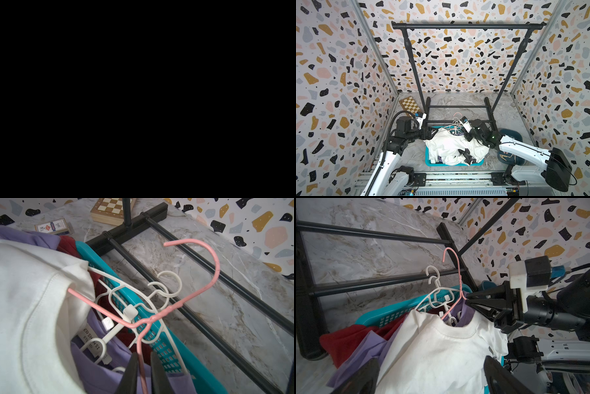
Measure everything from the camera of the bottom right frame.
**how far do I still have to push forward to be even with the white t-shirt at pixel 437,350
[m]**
0.07 m

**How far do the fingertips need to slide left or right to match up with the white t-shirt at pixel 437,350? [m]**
0.01 m to the right

